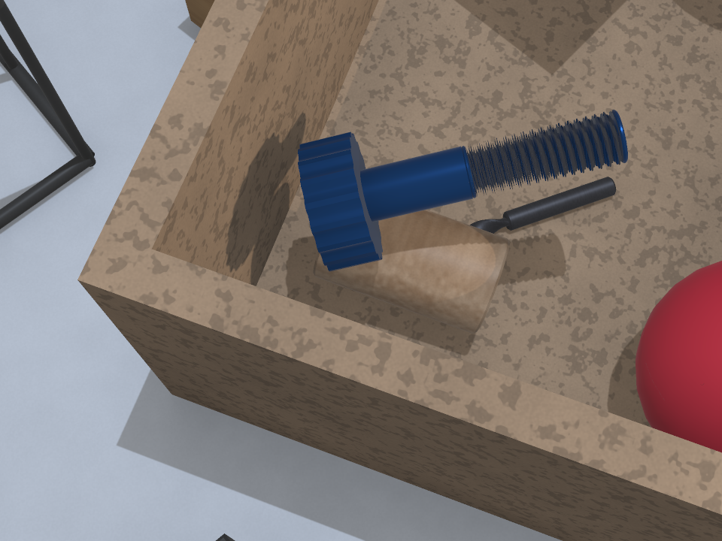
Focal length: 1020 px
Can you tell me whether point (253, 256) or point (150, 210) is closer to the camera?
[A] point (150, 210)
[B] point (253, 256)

A

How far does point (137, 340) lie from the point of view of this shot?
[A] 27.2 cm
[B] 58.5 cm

A

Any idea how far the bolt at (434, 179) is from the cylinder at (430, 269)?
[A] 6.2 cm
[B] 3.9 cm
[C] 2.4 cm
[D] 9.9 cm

B

